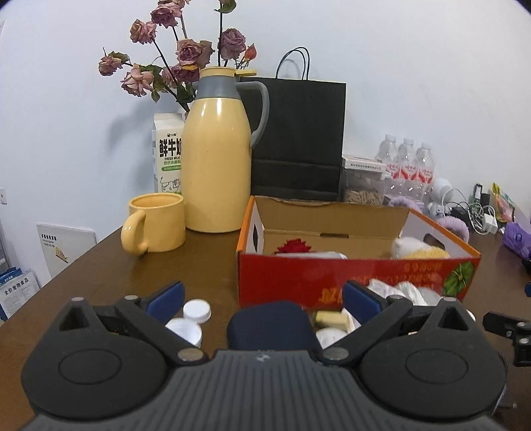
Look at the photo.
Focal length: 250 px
[request] For the log: distance between the cardboard box at (362,232) and the yellow mug at (153,226)?
[reply] ~14.9 in.
[request] Measured side to side, is the yellow jug at (218,141) larger than 13 in? Answer yes or no.
[reply] No.
[request] Could you estimate how far the cardboard box at (362,232) is from the camera?
[reply] ~18.2 in.
